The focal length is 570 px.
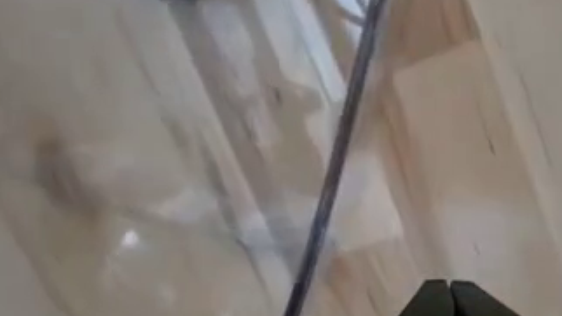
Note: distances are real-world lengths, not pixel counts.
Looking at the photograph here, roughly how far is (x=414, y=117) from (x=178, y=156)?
8.3 cm

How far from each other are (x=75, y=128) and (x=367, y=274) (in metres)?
0.115

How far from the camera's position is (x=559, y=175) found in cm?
16.6

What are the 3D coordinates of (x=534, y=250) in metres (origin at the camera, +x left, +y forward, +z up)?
(-0.083, 0.172, -0.030)

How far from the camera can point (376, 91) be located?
18.2 cm

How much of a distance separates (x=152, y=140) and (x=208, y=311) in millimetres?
65

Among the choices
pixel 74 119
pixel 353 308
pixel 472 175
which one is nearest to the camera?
pixel 472 175

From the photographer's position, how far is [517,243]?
17.4 centimetres

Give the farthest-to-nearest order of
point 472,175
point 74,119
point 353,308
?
1. point 74,119
2. point 353,308
3. point 472,175

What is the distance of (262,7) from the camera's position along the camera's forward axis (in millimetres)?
190

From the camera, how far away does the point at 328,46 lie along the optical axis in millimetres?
185

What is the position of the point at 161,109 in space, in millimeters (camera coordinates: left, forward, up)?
(39, 207, 16)

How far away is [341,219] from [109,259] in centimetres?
9.0

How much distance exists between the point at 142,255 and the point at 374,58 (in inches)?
4.39

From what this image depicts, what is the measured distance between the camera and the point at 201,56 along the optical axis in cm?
19.9

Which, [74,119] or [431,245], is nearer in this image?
[431,245]

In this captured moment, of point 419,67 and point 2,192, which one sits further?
point 2,192

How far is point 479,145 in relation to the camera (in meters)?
0.173

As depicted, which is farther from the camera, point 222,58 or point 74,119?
point 74,119

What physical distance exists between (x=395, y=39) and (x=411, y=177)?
1.73 inches

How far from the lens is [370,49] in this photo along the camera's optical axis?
0.592 ft

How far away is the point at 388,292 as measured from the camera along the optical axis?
192mm

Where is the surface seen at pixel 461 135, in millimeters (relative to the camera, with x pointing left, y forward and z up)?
(-57, 175, 8)
